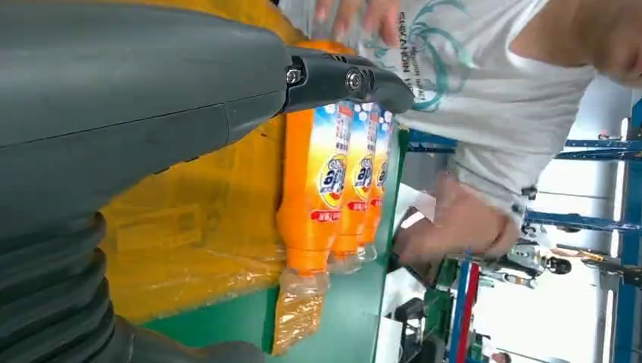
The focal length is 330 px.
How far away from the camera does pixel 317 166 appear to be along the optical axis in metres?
0.370

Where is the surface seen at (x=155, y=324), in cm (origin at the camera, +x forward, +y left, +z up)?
(27.6, 14.7, -12.2)

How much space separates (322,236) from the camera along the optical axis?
0.387 m

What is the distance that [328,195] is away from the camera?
387mm

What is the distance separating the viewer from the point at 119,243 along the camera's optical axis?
0.794 feet

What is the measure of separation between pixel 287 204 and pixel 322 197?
4.3 cm

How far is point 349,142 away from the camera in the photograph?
0.417 m

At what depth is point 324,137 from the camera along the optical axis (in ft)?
1.218

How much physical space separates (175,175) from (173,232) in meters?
0.050

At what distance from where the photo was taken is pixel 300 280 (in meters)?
0.405

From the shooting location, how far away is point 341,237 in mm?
448

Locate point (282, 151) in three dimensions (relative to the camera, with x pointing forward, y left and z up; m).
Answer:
(0.405, 0.055, 0.040)

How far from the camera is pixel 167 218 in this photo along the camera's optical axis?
0.276m

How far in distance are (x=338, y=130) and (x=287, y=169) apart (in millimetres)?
76

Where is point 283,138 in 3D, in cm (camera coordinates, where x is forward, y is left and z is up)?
(40.5, 5.4, 5.6)
